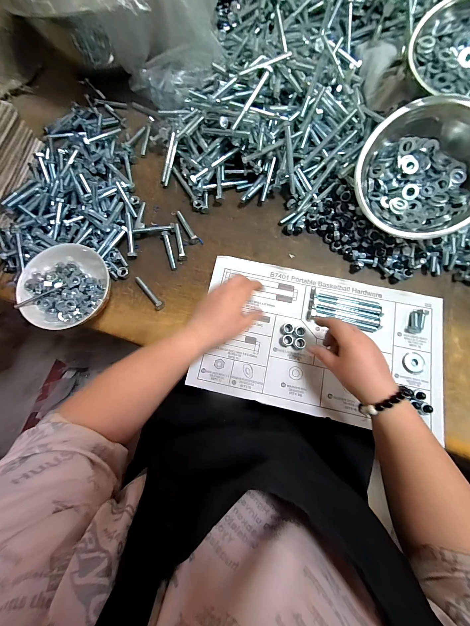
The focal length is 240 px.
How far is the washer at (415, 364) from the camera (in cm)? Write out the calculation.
Opposite edges: (402, 363), (425, 363)
Physical size ≈ 3.5 cm
Apparent size = 425 - 402 = 23 px
Distance = focal length * physical size / apparent size = 240 * 3.5 / 23 = 36.5 cm
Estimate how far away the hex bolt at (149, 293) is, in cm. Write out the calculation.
Opposite edges: (137, 276), (161, 309)
Physical size ≈ 6.9 cm
Apparent size = sqrt((161 - 137)^2 + (309 - 276)^2) = 41 px
Distance = focal length * physical size / apparent size = 240 * 6.9 / 41 = 40.4 cm
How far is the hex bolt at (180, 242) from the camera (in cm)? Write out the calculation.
Opposite edges: (177, 223), (182, 261)
Physical size ≈ 6.7 cm
Apparent size = sqrt((182 - 177)^2 + (261 - 223)^2) = 38 px
Distance = focal length * physical size / apparent size = 240 * 6.7 / 38 = 42.3 cm
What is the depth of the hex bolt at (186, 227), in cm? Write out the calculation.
Opposite edges: (175, 211), (196, 243)
Physical size ≈ 6.9 cm
Apparent size = sqrt((196 - 175)^2 + (243 - 211)^2) = 38 px
Distance = focal length * physical size / apparent size = 240 * 6.9 / 38 = 43.6 cm
